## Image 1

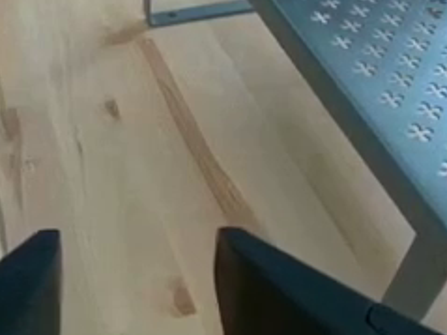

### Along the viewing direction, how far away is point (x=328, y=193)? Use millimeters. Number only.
365

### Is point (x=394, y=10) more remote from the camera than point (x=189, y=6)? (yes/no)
No.

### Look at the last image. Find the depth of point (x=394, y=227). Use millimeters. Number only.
353

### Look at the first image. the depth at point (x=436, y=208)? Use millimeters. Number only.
179

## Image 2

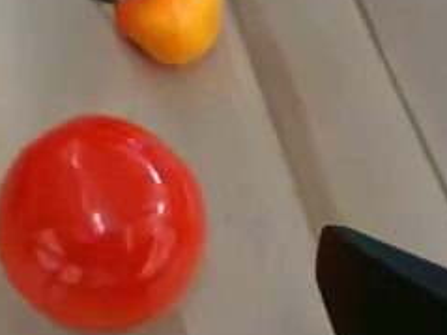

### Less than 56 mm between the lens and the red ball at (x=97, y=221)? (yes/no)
No.

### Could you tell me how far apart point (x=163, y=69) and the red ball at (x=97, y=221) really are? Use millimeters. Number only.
82

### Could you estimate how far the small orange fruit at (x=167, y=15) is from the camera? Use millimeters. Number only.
185

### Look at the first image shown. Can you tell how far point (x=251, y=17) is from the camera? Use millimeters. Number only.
484

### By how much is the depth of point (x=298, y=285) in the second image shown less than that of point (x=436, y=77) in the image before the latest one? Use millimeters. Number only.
33

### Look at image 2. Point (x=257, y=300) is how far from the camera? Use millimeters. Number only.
182

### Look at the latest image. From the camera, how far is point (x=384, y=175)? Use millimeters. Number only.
205

